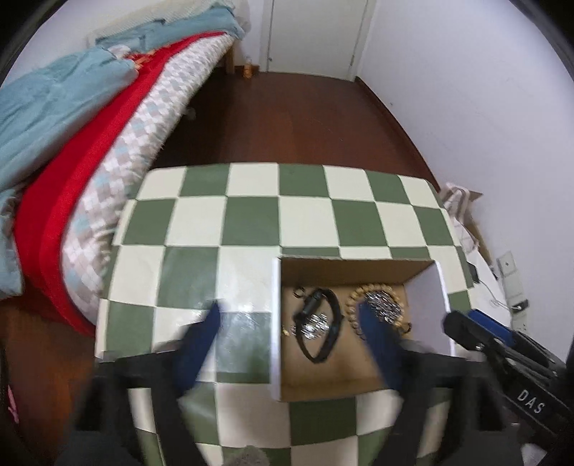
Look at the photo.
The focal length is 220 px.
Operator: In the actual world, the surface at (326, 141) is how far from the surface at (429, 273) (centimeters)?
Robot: ~108.6cm
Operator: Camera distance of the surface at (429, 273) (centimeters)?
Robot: ~21.5cm
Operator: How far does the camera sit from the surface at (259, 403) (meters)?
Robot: ~0.184m
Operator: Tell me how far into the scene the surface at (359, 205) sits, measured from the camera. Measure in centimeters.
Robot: ~32.2cm
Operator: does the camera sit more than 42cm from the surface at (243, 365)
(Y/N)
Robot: N
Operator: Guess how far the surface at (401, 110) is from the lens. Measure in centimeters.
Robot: ~116.9cm
